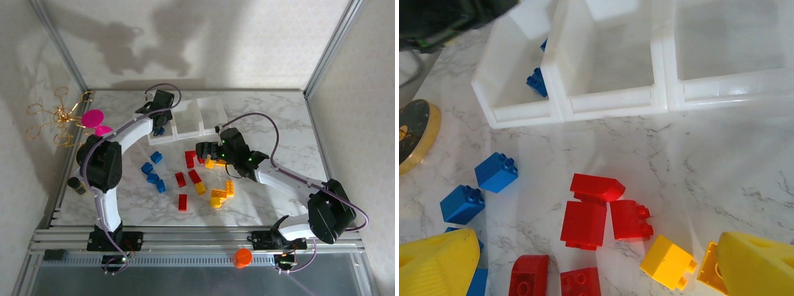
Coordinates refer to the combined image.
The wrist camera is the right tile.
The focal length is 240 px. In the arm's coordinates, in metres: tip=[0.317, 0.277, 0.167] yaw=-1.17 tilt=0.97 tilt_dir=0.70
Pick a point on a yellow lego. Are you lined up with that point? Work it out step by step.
Yellow lego: at (667, 262)
Where the gripper would land if lowered straight down: (659, 260)
Gap right in the image: about 0.006 m
Gap up in the image: about -0.002 m
Image right, in the arm's axes = (cos(yaw), sin(yaw)) = (cos(-1.17), sin(-1.17)) = (0.390, -0.921)
Image up, in the arm's axes = (-sin(yaw), cos(yaw)) = (0.921, 0.390)
Move = gap right * image right + gap up * image up = 0.006 * (0.390, -0.921) + (-0.002) * (0.921, 0.390) = (0.000, -0.006) m
Goal = tip + move = (0.317, 0.277) + (0.000, -0.006) = (0.317, 0.271) m
Distance to move = sqrt(0.000^2 + (-0.006)^2) = 0.006 m
Lined up (within 0.02 m)? 0.006 < 0.02, so yes
